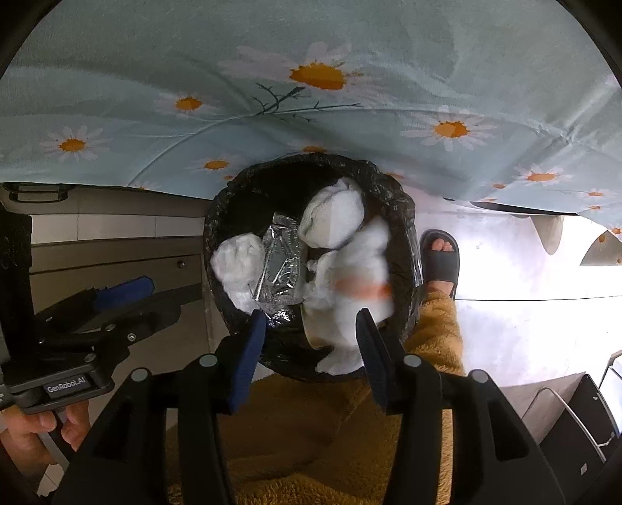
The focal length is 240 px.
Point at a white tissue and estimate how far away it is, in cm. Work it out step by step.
Pixel: (333, 214)
Edges: (306, 243), (359, 188)
Size in the image = √((359 - 306)² + (243 - 188)²) = 76 px
Physical size ≈ 7.4 cm
Depth = focal length × physical size / size in the image = 240 × 7.4 / 76 = 23.4 cm
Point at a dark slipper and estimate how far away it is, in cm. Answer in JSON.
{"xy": [441, 265], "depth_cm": 59.9}
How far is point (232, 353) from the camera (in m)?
0.084
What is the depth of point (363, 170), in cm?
20.4
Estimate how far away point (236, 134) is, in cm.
17.2
